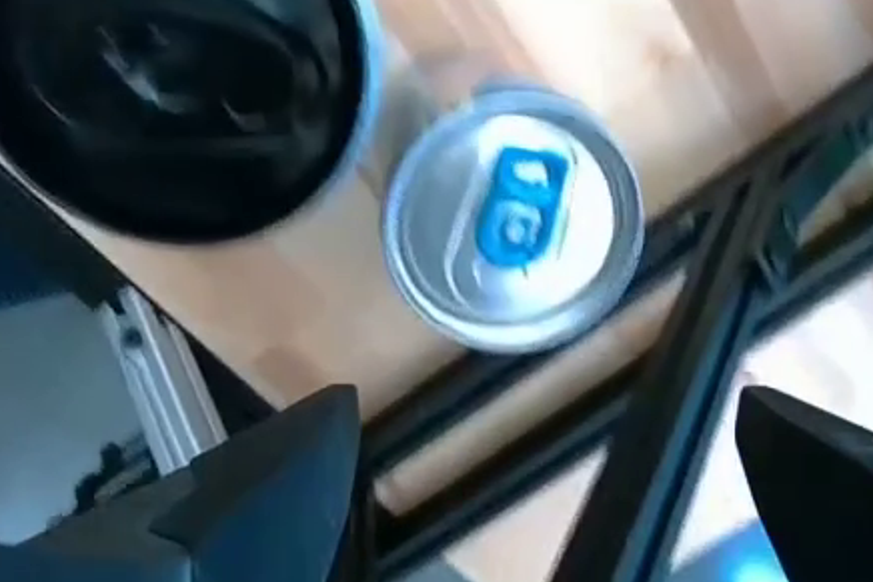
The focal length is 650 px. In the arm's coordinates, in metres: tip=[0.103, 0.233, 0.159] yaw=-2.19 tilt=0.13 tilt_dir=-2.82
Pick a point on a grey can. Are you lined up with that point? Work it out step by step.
Grey can: pixel (511, 229)
Where the gripper would land: (523, 332)
Offset right in the picture ≈ -0.003 m
Offset up in the picture ≈ 0.021 m
Picture right, in the arm's axes = (cos(yaw), sin(yaw)) = (cos(-2.19), sin(-2.19)) = (-0.580, -0.814)
Picture up, in the arm's axes = (-sin(yaw), cos(yaw)) = (0.814, -0.580)
Move = offset right · picture right + offset up · picture up = -0.003 · (-0.580, -0.814) + 0.021 · (0.814, -0.580) = (0.019, -0.010) m
Target = tip + move = (0.103, 0.233) + (0.019, -0.010) = (0.122, 0.223) m
Distance to move = √(0.019² + (-0.010)²) = 0.021 m
Lined up (within 0.02 m)? 0.021 ≥ 0.02, so no
